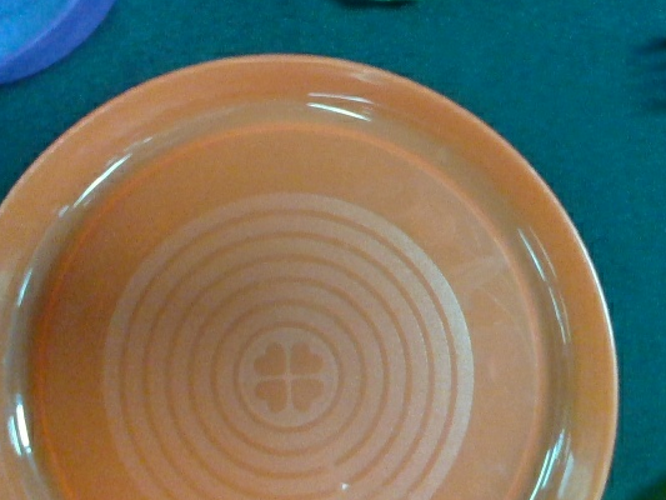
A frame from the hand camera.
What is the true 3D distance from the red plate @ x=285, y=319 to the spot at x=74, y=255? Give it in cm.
My estimate is 6.6 centimetres.
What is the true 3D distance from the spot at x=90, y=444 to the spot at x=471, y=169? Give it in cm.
My estimate is 13.9 centimetres.
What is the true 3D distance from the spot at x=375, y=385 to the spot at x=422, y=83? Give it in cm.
My estimate is 9.3 centimetres.
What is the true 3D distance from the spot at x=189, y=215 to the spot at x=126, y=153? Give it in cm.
My estimate is 2.6 centimetres.
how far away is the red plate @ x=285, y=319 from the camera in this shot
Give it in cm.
Its depth is about 23.0 centimetres.
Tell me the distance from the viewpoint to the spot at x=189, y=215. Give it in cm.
23.1 centimetres from the camera.
